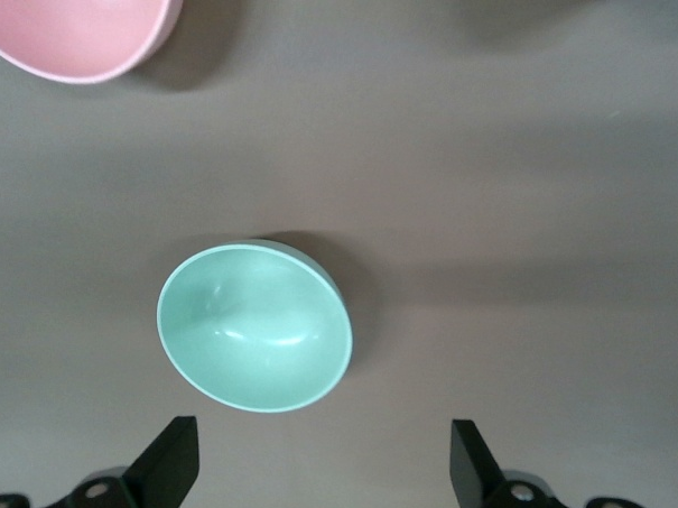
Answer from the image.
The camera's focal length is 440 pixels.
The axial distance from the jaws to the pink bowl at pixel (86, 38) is 5 inches.
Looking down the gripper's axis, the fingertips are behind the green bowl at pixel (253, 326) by 7 inches.
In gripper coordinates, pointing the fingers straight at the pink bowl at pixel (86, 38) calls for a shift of 6 inches to the left and 7 inches up.
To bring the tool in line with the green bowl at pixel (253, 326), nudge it left.
